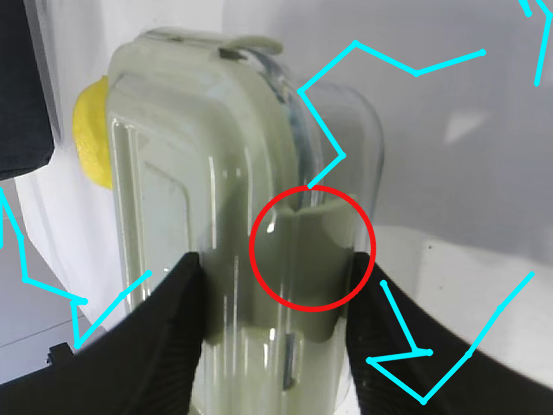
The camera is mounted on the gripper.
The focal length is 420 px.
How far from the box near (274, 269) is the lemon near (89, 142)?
approx. 7.6 inches
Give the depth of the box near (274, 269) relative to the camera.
approx. 3.8 inches
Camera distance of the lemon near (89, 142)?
approx. 9.8 inches
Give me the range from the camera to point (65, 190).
approx. 20.4 inches
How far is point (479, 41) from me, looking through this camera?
approx. 4.3 inches
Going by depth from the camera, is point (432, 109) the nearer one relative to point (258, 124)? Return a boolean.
false
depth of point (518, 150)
approx. 4.3 inches
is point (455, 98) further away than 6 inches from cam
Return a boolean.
false
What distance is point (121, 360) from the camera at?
approx. 2.7 inches
